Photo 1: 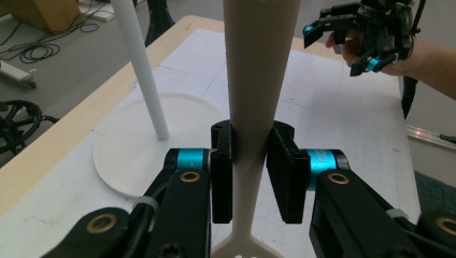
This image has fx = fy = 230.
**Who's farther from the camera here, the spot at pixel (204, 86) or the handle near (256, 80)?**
the spot at pixel (204, 86)

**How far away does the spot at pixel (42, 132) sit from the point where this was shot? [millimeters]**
roughly 1196 mm

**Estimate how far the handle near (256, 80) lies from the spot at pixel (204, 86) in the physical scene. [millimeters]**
roughly 407 mm

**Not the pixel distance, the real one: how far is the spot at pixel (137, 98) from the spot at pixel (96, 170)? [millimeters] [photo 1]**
roughly 156 mm

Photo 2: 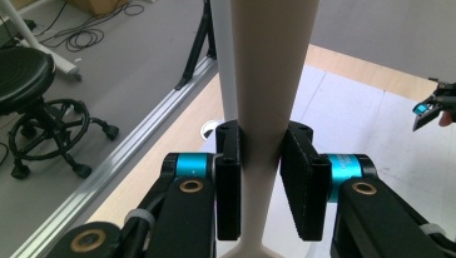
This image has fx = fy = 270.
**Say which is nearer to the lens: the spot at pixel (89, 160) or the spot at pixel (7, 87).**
the spot at pixel (7, 87)

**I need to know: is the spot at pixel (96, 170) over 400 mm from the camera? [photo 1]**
nope

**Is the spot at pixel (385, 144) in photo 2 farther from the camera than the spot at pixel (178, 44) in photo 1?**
nope

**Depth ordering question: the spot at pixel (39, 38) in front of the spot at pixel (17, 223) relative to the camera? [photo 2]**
nope

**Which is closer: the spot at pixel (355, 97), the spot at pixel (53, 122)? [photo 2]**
the spot at pixel (355, 97)

